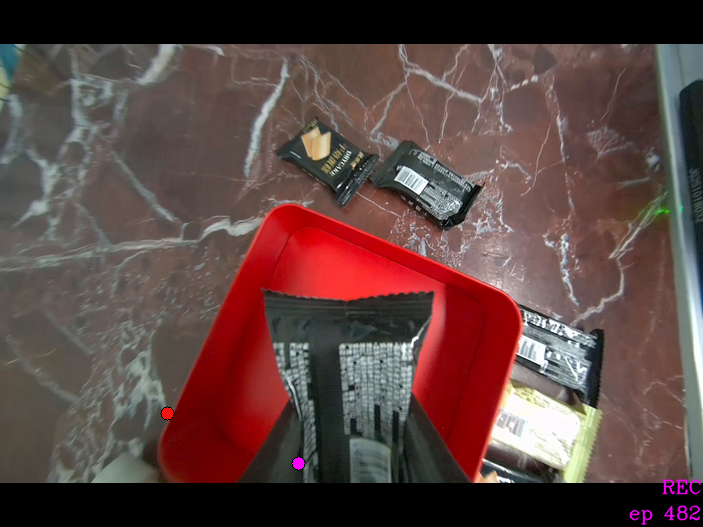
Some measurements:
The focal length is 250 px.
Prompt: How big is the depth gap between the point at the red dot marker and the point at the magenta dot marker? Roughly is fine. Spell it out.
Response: One hundred forty-five millimetres

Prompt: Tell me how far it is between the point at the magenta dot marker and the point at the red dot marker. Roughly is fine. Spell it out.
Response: Two hundred eighteen millimetres

